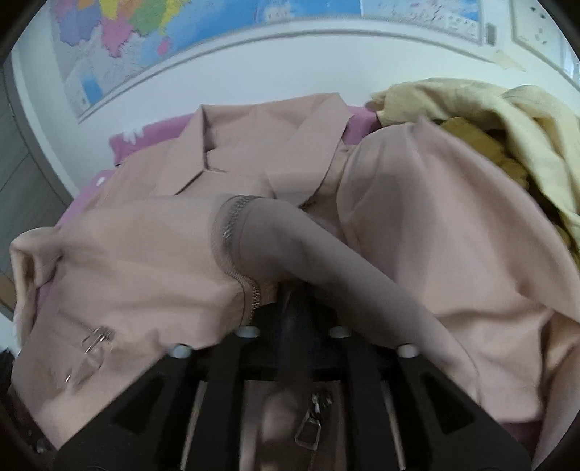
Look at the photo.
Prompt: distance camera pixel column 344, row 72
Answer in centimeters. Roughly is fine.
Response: ~19 centimeters

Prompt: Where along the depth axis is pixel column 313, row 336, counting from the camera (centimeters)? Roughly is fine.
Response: ~8 centimeters

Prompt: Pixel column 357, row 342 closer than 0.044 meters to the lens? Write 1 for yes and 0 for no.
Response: 0

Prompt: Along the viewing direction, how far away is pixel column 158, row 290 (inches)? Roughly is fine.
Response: ~5 inches

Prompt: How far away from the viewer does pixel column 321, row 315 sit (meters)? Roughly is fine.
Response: ~0.09 meters

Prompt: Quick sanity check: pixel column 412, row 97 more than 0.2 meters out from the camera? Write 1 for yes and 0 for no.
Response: 0

